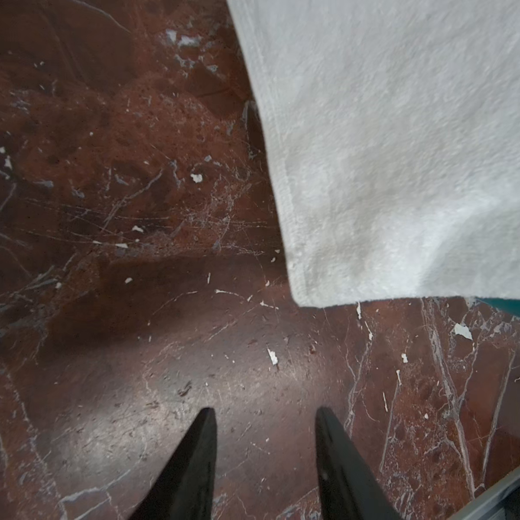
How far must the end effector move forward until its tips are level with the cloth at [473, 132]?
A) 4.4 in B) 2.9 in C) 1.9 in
B)
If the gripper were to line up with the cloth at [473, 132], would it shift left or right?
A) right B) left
A)
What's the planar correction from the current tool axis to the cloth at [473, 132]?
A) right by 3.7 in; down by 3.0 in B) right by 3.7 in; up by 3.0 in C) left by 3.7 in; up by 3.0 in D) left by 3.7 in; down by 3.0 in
B)
